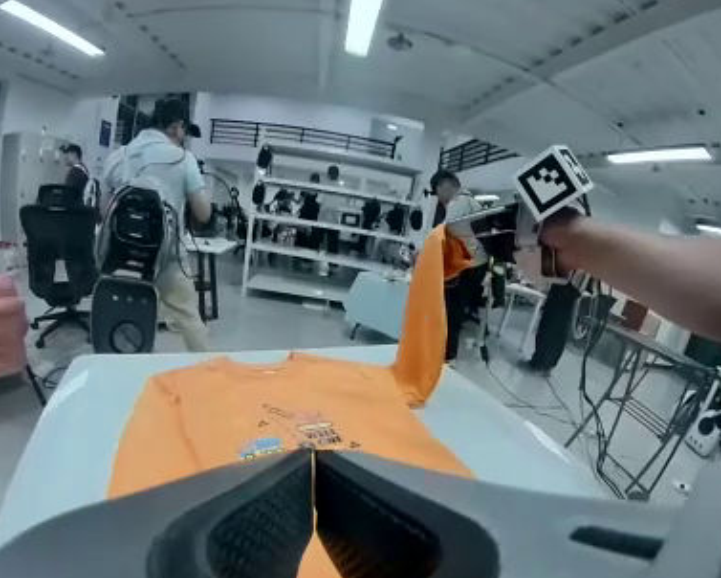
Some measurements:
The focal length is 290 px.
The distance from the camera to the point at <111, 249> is 0.976 meters.
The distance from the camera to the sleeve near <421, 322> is 0.488 meters.
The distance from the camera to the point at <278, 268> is 4.238 meters.
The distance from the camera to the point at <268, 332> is 2.481 meters.
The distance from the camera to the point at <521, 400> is 2.230 meters.
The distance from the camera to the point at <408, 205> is 3.337 meters.
